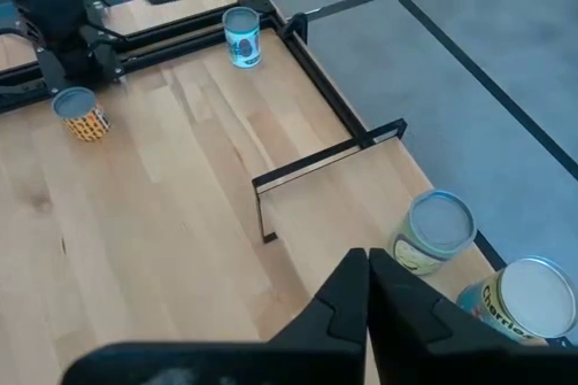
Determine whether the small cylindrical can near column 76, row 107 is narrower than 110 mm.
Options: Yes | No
Yes
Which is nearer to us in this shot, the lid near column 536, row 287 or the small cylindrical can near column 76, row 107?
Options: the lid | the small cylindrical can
the lid
